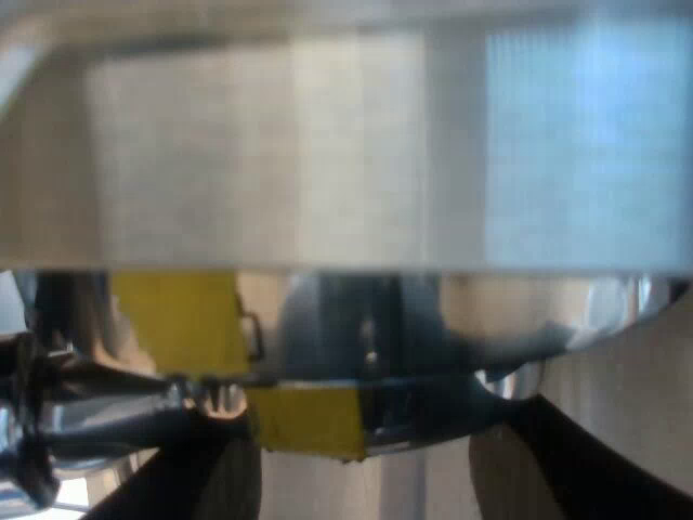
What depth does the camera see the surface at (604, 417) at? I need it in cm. 16.5 cm
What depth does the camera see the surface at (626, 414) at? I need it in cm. 16.4 cm
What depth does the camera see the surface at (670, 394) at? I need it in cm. 16.1 cm
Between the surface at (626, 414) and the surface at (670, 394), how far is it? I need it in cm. 1.1 cm
